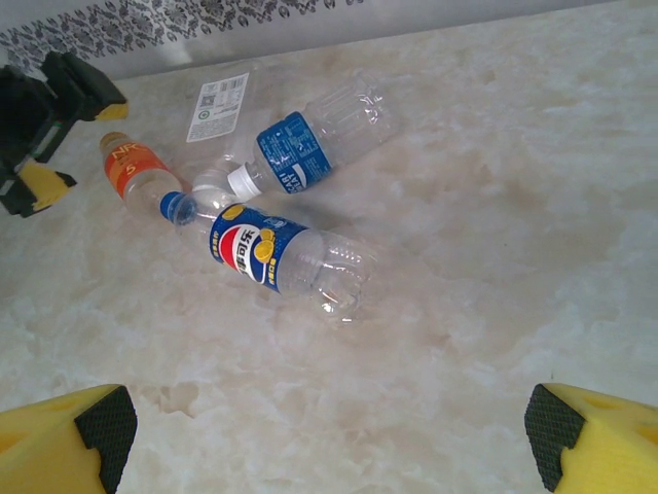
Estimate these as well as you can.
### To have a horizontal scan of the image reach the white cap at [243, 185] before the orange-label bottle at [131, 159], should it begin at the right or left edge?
Right

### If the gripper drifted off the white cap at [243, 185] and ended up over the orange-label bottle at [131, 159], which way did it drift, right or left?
Left

